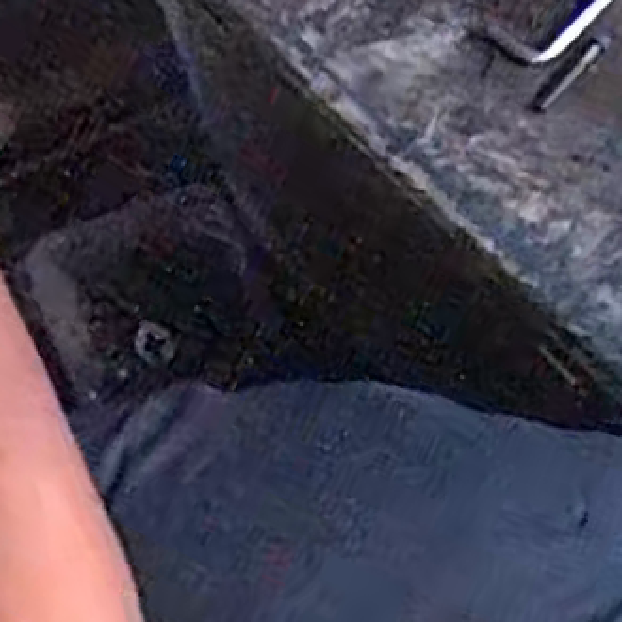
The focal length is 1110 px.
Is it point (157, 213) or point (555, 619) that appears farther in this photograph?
point (555, 619)

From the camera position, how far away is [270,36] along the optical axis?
0.642 metres

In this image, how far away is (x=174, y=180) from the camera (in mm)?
668

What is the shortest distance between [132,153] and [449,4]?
208 mm

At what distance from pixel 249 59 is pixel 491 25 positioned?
0.140m

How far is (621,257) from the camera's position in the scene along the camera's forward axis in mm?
566

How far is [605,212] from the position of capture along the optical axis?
0.579 metres

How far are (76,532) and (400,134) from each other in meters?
0.328

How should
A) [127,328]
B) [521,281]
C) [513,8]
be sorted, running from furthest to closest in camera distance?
[127,328], [513,8], [521,281]

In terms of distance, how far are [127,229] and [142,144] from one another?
0.054 metres

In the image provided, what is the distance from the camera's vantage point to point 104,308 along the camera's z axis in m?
0.717

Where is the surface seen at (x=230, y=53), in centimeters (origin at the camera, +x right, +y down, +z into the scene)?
(-4.5, -14.6, 64.4)

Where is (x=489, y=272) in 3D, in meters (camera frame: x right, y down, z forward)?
(0.093, -0.020, 0.576)

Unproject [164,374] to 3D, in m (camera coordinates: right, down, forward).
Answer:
(-0.094, 0.041, 0.735)

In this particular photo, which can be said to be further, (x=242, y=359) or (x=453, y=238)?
(x=242, y=359)

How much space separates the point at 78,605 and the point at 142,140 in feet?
1.209

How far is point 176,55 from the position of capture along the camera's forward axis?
0.654 m

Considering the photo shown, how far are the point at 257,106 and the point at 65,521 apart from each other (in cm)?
34.8

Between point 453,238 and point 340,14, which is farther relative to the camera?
point 340,14

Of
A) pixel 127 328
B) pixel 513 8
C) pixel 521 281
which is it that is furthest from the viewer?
pixel 127 328

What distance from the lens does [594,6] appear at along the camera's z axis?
62.2cm

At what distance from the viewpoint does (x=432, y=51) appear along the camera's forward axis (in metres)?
0.638

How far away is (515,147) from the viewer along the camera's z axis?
59.9 cm
